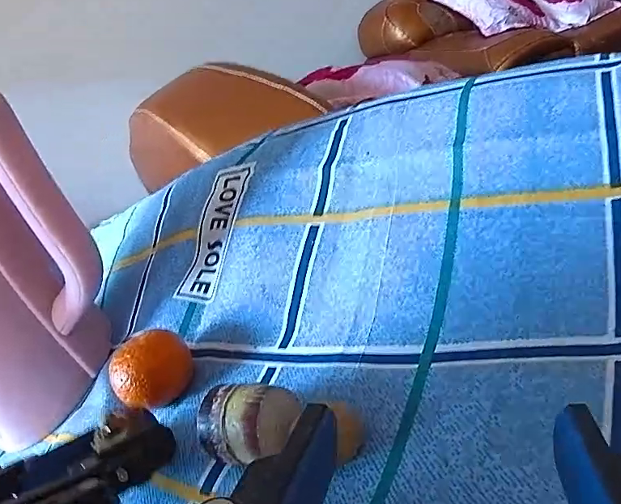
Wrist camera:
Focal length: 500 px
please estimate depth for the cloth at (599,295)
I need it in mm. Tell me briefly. Relative to the camera, the cloth at (599,295) sits at a depth of 172 mm.
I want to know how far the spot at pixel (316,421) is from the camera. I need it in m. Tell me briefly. In camera coordinates, the spot at pixel (316,421) has a depth of 0.110 m.
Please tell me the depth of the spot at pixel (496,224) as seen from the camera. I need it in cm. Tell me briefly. The spot at pixel (496,224) is at a depth of 21.8 cm.
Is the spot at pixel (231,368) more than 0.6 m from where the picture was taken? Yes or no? No.
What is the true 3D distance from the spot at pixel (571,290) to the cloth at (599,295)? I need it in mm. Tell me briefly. Between the spot at pixel (571,290) and the cloth at (599,295), the distance is 12 mm.
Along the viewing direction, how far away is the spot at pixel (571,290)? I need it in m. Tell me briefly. Along the camera's viewing axis, the spot at pixel (571,290) is 0.181 m out.
